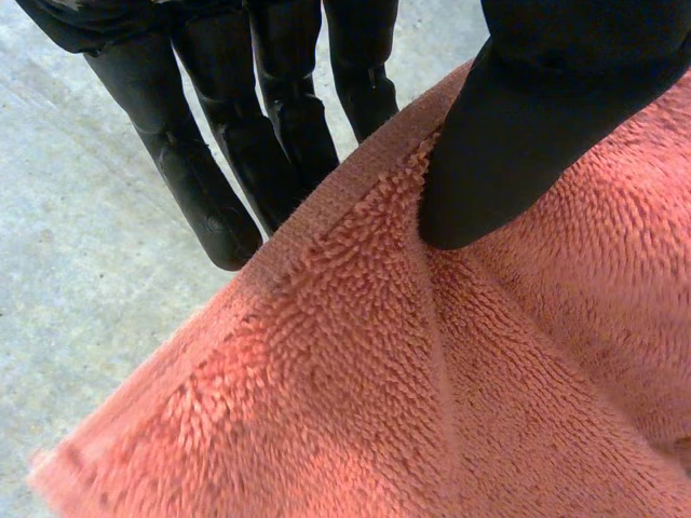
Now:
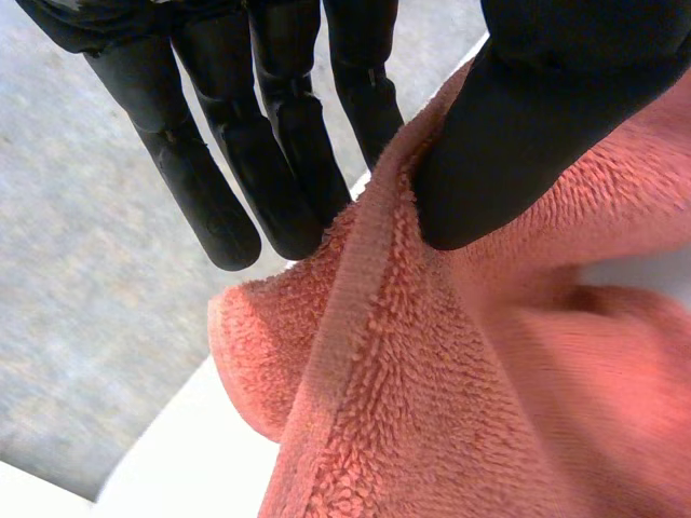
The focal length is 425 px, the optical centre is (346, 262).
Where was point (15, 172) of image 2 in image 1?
[6, 343]
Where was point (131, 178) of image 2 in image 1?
[118, 333]
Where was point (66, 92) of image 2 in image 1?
[57, 262]
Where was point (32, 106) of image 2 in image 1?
[25, 279]
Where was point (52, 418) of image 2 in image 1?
out of view
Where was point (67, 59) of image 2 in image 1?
[59, 233]
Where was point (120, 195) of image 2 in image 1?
[108, 351]
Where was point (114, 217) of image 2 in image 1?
[103, 373]
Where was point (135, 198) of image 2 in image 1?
[123, 351]
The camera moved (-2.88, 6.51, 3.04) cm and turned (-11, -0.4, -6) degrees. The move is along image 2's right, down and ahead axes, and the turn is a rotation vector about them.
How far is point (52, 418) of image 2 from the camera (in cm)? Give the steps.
In image 1: out of view, so can't triangulate
Depth by eye ≈ 56.9 cm
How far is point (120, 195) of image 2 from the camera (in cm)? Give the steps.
In image 1: (108, 351)
Lens distortion: small
Corrected for the turn = (108, 351) rotated by (11, 0.4, 6) degrees = (112, 244)
Disparity in y = 244 − 195 = 49 px
Pixels from centre = 244 − 262 = -18 px
Depth = (focal length × move down − pixels from centre × move ahead) ÷ disparity = (425 × 6.51 − (-18) × 3.04) ÷ 49 = (2766.75 − (-54.72)) ÷ 49 = 2821.47 ÷ 49 = 57.6 cm
